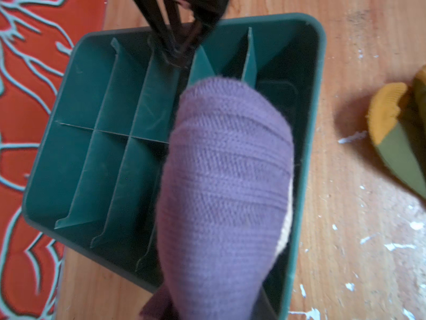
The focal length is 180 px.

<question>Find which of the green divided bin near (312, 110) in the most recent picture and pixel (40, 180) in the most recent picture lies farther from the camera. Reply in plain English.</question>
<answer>Ranking the green divided bin near (312, 110) in the most recent picture and pixel (40, 180) in the most recent picture by depth, the farther comes out as pixel (40, 180) in the most recent picture.</answer>
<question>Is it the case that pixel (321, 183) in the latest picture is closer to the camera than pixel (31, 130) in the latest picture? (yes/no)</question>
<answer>Yes.</answer>
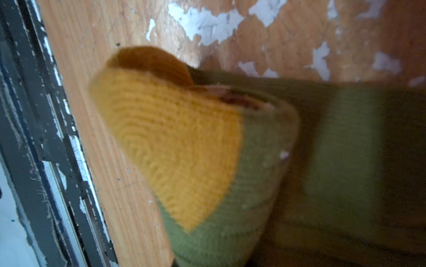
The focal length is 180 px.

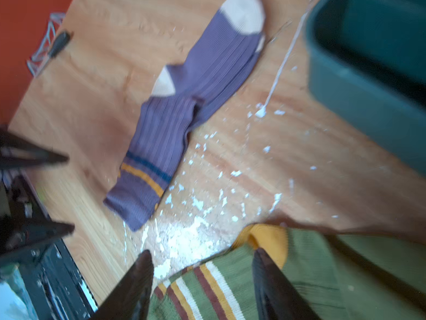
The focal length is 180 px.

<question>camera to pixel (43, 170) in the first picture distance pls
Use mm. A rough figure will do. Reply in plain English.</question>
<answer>Pixel (43, 170) in the first picture lies at roughly 230 mm from the camera.</answer>
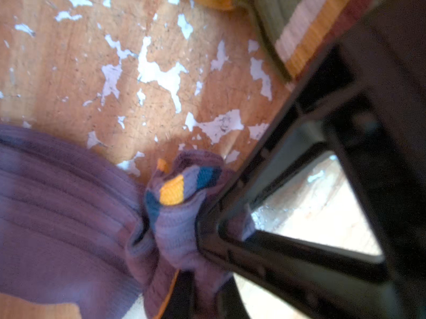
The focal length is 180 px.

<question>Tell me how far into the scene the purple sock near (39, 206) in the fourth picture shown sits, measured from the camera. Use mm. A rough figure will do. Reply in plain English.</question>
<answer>Looking through the camera, the purple sock near (39, 206) in the fourth picture shown is about 99 mm away.</answer>
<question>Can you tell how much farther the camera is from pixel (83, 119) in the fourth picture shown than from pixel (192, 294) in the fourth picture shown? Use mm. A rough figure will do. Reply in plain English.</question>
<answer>Seen from the camera, pixel (83, 119) in the fourth picture shown lies further off than pixel (192, 294) in the fourth picture shown by about 27 mm.</answer>
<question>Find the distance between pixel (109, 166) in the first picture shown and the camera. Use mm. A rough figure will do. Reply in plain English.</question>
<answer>Pixel (109, 166) in the first picture shown lies at roughly 244 mm from the camera.</answer>
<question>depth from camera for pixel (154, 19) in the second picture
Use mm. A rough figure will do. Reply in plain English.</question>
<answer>The z-distance from the camera to pixel (154, 19) in the second picture is 93 mm.</answer>
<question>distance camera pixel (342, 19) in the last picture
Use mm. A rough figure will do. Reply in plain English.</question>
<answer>Pixel (342, 19) in the last picture appears at a camera distance of 87 mm.</answer>
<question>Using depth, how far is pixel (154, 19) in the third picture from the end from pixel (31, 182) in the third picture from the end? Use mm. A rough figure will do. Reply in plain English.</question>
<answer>The straight-line distance between pixel (154, 19) in the third picture from the end and pixel (31, 182) in the third picture from the end is 194 mm.</answer>
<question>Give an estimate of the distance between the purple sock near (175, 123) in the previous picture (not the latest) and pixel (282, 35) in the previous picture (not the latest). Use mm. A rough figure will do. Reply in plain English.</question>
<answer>Pixel (282, 35) in the previous picture (not the latest) lies at a distance from the purple sock near (175, 123) in the previous picture (not the latest) of about 175 mm.</answer>
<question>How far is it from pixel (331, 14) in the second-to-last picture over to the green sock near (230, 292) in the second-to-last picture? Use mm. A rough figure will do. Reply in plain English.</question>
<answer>Between pixel (331, 14) in the second-to-last picture and the green sock near (230, 292) in the second-to-last picture, the distance is 258 mm.</answer>
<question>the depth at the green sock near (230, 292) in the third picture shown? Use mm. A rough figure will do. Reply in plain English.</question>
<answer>The distance between the lens and the green sock near (230, 292) in the third picture shown is 201 mm.</answer>
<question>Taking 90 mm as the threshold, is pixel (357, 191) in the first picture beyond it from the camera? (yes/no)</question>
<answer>Yes.</answer>
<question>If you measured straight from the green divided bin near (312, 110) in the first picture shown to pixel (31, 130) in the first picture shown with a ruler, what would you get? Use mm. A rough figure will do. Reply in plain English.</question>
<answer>The vector from the green divided bin near (312, 110) in the first picture shown to pixel (31, 130) in the first picture shown has a length of 391 mm.</answer>
